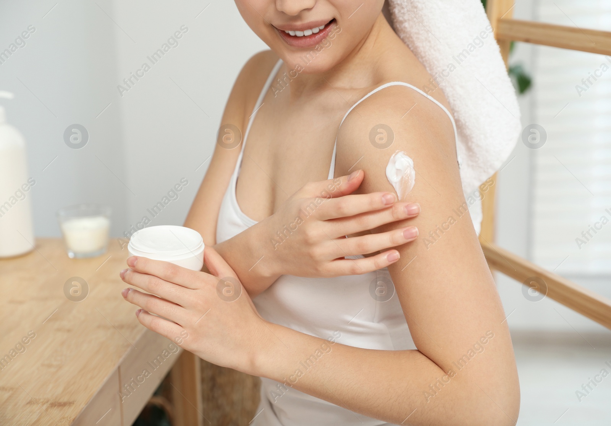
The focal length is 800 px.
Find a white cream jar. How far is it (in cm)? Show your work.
Pixel: (169, 245)
Opposite edges: (130, 239), (203, 250)
Apparent size = √((203 − 130)² + (250 − 239)²) = 74 px
Actual size ≈ 6.6 cm
Distance from the camera = focal length × actual size ÷ apparent size = 800 × 6.6 ÷ 74 = 71.4 cm
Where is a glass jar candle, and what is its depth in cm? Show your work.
Pixel: (85, 229)
Opposite edges: (84, 204), (86, 257)
Apparent size = √((86 − 84)² + (257 − 204)²) = 53 px
Actual size ≈ 6.8 cm
Distance from the camera = focal length × actual size ÷ apparent size = 800 × 6.8 ÷ 53 = 102.6 cm
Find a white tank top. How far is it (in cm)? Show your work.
Pixel: (321, 309)
Opposite edges: (280, 60), (333, 424)
Apparent size = √((333 − 280)² + (424 − 60)²) = 368 px
Actual size ≈ 34.4 cm
Distance from the camera = focal length × actual size ÷ apparent size = 800 × 34.4 ÷ 368 = 74.8 cm
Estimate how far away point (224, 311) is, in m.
0.68
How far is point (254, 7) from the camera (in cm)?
72.1
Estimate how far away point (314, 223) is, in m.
0.65
